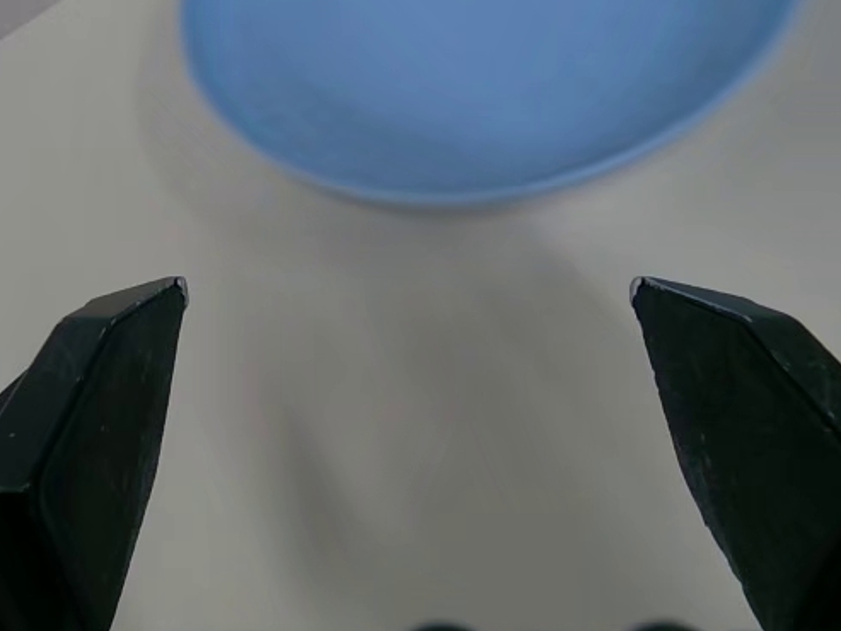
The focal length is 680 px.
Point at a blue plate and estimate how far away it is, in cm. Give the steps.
Position in the image: (418, 29)
Edge pixels: (183, 32), (778, 32)
Apparent span = 778 - 183 = 595 px
Real span ≈ 17.8 cm
Depth = focal length · real span / apparent span = 680 · 17.8 / 595 = 20.3 cm
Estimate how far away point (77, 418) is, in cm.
6.6
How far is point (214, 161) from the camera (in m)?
0.222
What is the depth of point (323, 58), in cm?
22.5
